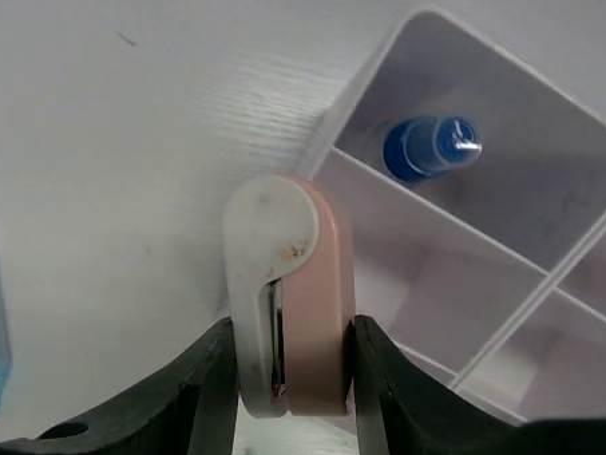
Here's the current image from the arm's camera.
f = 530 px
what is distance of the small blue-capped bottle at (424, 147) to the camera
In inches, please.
~6.9 inches
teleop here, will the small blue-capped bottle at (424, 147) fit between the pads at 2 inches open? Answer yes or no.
yes
